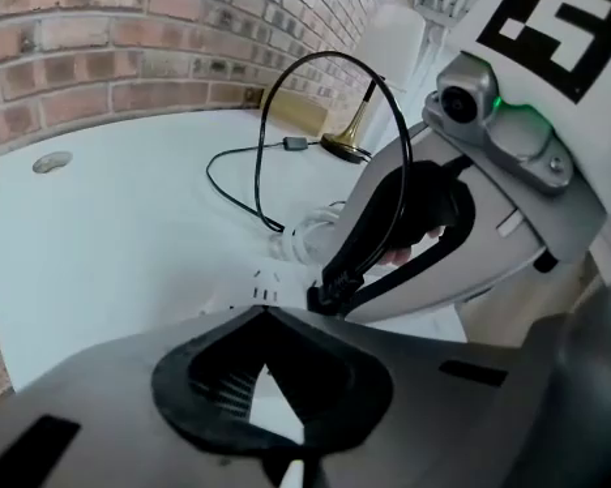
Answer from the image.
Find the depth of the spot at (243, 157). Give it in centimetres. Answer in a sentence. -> The spot at (243, 157) sits 28.8 centimeters from the camera.
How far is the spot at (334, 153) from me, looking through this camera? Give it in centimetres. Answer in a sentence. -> From where the picture was taken, the spot at (334, 153) is about 46.7 centimeters away.
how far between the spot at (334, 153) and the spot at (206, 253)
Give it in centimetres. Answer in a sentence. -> The actual distance between the spot at (334, 153) and the spot at (206, 253) is close to 42.3 centimeters.
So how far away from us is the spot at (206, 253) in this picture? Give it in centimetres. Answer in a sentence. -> Measured from the camera, the spot at (206, 253) is 15.5 centimeters away.
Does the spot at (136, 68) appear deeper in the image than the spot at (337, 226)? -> Yes
